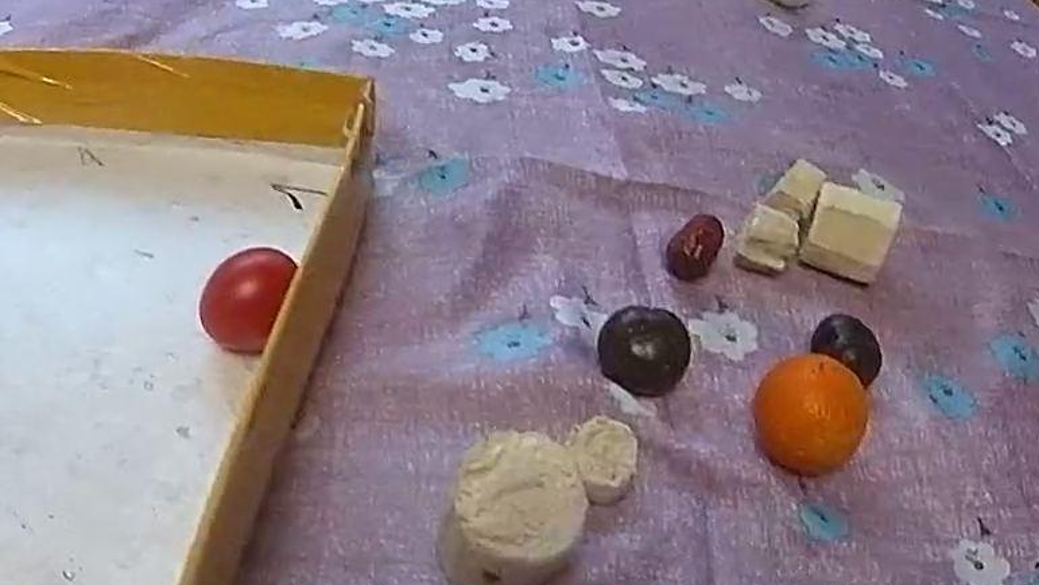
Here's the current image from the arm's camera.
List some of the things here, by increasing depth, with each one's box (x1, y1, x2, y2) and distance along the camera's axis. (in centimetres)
1. orange fruit: [752, 353, 869, 476], 21.1 cm
2. white cylindrical food piece: [566, 417, 639, 505], 21.6 cm
3. dark purple round fruit: [597, 305, 691, 398], 23.3 cm
4. red tomato: [199, 247, 296, 355], 23.5 cm
5. dark purple round fruit: [809, 314, 883, 388], 23.7 cm
6. white tofu block: [799, 185, 902, 284], 26.6 cm
7. red date: [664, 214, 725, 282], 26.6 cm
8. white tofu block: [733, 204, 800, 275], 26.8 cm
9. white tofu block: [763, 159, 827, 229], 28.2 cm

